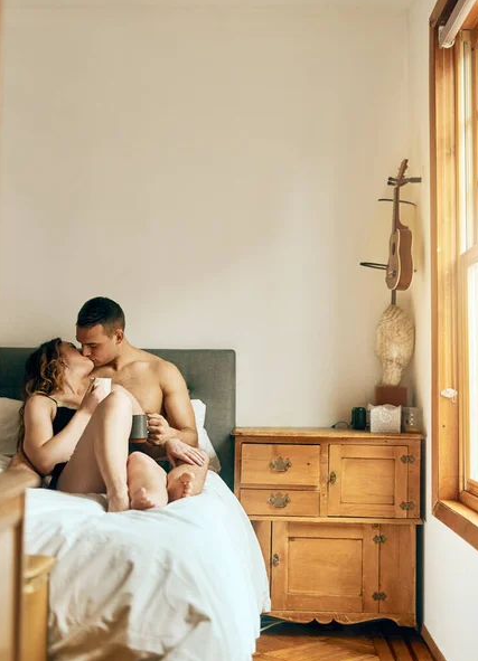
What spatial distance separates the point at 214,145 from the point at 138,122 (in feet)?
1.35

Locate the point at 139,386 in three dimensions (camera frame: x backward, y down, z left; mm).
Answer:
(-3129, 246, 438)

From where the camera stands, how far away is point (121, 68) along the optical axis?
368 cm

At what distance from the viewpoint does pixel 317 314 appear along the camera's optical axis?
355 cm

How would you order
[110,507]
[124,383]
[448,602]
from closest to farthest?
[110,507], [448,602], [124,383]

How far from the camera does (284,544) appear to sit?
3102 mm

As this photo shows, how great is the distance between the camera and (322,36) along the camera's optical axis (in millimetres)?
3651

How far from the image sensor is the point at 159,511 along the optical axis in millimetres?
2113

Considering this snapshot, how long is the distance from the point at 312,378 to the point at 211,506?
1.29 metres

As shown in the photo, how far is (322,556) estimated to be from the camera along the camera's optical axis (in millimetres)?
3092

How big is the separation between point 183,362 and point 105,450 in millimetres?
1212

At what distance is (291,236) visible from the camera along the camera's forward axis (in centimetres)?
359

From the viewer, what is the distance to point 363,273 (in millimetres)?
3552

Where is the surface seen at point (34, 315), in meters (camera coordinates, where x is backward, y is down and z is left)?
(-3.60, -0.07, 1.03)

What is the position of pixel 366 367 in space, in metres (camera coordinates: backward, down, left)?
(-3.51, 0.18, -0.63)

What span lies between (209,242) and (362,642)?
197cm

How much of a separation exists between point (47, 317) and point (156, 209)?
77cm

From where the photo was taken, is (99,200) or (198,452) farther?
(99,200)

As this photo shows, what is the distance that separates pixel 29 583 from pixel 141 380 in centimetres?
168

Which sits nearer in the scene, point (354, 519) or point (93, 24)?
point (354, 519)

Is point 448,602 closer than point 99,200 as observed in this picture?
Yes

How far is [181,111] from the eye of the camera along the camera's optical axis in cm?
366

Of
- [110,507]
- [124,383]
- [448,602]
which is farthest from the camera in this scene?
[124,383]
